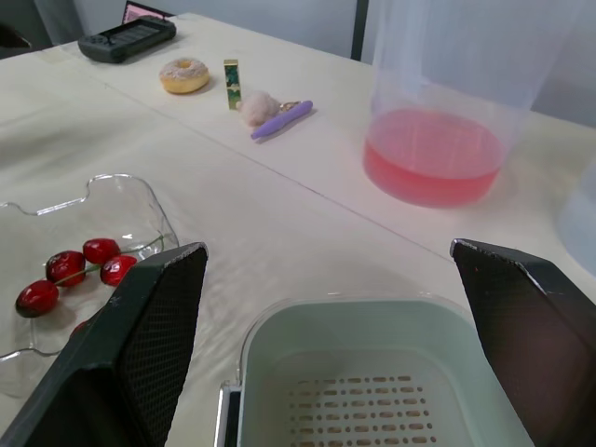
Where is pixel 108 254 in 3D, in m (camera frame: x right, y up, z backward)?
(-0.179, -0.029, -0.335)

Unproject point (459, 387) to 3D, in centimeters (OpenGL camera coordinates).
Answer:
(10.7, -11.1, -24.4)

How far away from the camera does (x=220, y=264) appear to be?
0.347 metres

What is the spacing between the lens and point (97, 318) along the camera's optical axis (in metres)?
0.061

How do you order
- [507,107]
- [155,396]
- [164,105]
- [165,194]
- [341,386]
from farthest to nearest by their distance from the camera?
[164,105], [165,194], [507,107], [341,386], [155,396]

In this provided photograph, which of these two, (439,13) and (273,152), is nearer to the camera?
(439,13)

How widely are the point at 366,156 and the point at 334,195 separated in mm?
64

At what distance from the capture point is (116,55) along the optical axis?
692mm

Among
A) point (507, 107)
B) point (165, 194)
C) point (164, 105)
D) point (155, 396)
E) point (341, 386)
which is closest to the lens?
point (155, 396)

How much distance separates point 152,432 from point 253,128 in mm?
498

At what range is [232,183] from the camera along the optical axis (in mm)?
440

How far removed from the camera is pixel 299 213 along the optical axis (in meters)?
0.404

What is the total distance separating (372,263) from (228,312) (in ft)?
0.466

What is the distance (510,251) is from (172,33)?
35.04 inches

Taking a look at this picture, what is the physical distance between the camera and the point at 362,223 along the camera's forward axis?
0.392 m

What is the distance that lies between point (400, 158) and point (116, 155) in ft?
1.192

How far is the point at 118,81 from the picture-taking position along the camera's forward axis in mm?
644

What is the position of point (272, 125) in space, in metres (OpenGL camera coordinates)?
(-0.040, 0.138, -0.512)

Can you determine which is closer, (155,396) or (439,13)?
(155,396)

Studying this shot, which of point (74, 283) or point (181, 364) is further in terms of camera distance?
point (74, 283)

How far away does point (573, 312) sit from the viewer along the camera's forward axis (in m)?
0.062

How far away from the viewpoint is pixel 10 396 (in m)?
0.258

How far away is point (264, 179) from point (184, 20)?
0.686m
